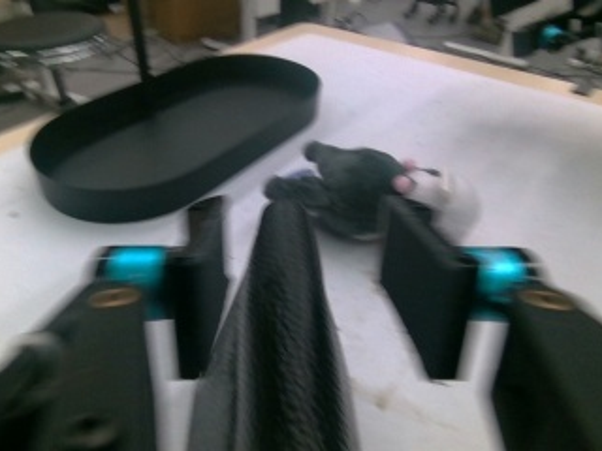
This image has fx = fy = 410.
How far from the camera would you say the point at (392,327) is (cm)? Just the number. 23.3
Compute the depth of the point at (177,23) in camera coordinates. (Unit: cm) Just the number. 231.9
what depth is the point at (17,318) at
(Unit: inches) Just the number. 8.4
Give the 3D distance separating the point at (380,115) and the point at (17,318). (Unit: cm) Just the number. 36.8
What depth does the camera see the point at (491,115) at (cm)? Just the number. 45.5
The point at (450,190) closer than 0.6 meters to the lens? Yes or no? yes
